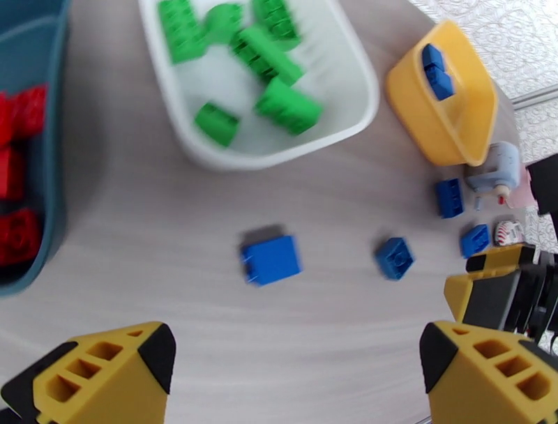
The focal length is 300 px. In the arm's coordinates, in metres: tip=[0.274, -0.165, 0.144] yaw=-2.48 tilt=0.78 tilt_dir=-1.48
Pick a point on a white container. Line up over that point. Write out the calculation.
White container: pixel (366, 104)
Spot straight below the gripper: (203, 294)
Offset right in the image ≈ 0.106 m
Offset up in the image ≈ 0.149 m
Image right, in the arm's axes = (cos(yaw), sin(yaw)) = (cos(-2.48), sin(-2.48)) = (-0.789, -0.614)
Image up, in the arm's axes = (-sin(yaw), cos(yaw)) = (0.614, -0.789)
Move = offset right · image right + offset up · image up = 0.106 · (-0.789, -0.614) + 0.149 · (0.614, -0.789) = (0.008, -0.183) m
New position = tip + move = (0.274, -0.165) + (0.008, -0.183) = (0.282, -0.348) m
Distance to move = √(0.008² + (-0.183)²) = 0.183 m
Lined up already (within 0.02 m)? 0.183 ≥ 0.02, so no
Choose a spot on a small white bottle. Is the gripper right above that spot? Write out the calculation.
Small white bottle: pixel (495, 163)
Spot straight below the gripper: (203, 294)
Offset right in the image ≈ 0.371 m
Offset up in the image ≈ 0.147 m
Image right, in the arm's axes = (cos(yaw), sin(yaw)) = (cos(-2.48), sin(-2.48)) = (-0.789, -0.614)
Image up, in the arm's axes = (-sin(yaw), cos(yaw)) = (0.614, -0.789)
Move = offset right · image right + offset up · image up = 0.371 · (-0.789, -0.614) + 0.147 · (0.614, -0.789) = (-0.202, -0.344) m
New position = tip + move = (0.274, -0.165) + (-0.202, -0.344) = (0.072, -0.509) m
Distance to move = √((-0.202)² + (-0.344)²) = 0.399 m
Lined up (within 0.02 m)? 0.399 ≥ 0.02, so no
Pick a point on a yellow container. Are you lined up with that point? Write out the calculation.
Yellow container: pixel (446, 137)
Spot straight below the gripper: (203, 294)
Offset right in the image ≈ 0.229 m
Offset up in the image ≈ 0.151 m
Image right, in the arm's axes = (cos(yaw), sin(yaw)) = (cos(-2.48), sin(-2.48)) = (-0.789, -0.614)
Image up, in the arm's axes = (-sin(yaw), cos(yaw)) = (0.614, -0.789)
Move = offset right · image right + offset up · image up = 0.229 · (-0.789, -0.614) + 0.151 · (0.614, -0.789) = (-0.088, -0.260) m
New position = tip + move = (0.274, -0.165) + (-0.088, -0.260) = (0.186, -0.425) m
Distance to move = √((-0.088)² + (-0.260)²) = 0.274 m
Lined up (within 0.02 m)? 0.274 ≥ 0.02, so no
